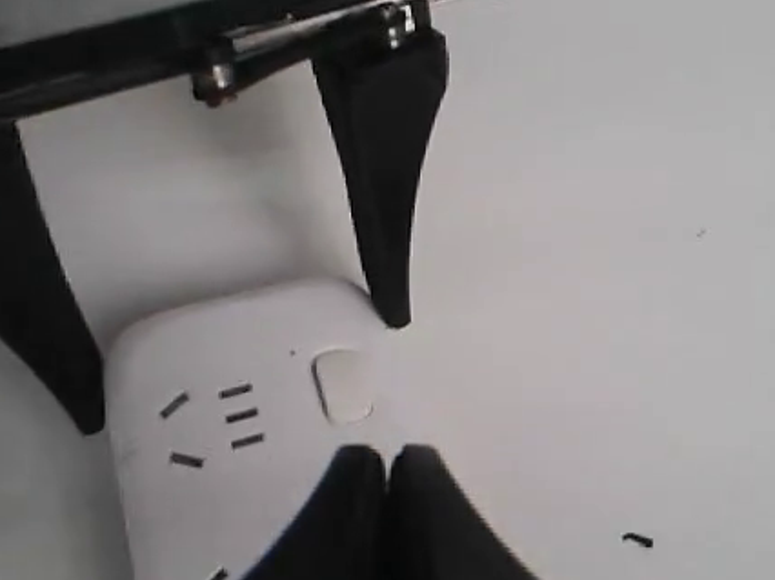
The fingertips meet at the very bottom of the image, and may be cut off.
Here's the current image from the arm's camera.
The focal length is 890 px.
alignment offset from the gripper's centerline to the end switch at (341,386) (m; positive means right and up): [-0.01, -0.02]
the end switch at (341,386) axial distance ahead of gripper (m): 0.10
